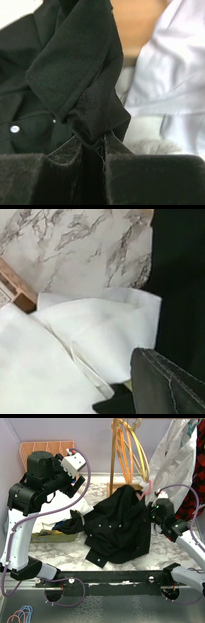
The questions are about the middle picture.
whats closer to the camera the spot at pixel (130,346) or the spot at pixel (124,247)
Tell me briefly. Answer: Looks like the spot at pixel (130,346).
Estimate the camera's range to the spot at pixel (177,336). I need it in m. Tell me briefly. Answer: The camera is 0.496 m from the spot at pixel (177,336).
Would the spot at pixel (81,265) be farther from the viewpoint than the spot at pixel (169,247)? Answer: yes
Say the depth of the spot at pixel (60,220). I need it in m. Tell me briefly. Answer: Roughly 0.656 m.
Depth reading at the spot at pixel (48,365) (m)? Tell me briefly. Answer: About 0.427 m from the camera.
Give me the direct distance from the spot at pixel (60,220) to the spot at pixel (48,365). I need it in m. Tell me briefly. Answer: About 0.306 m apart.
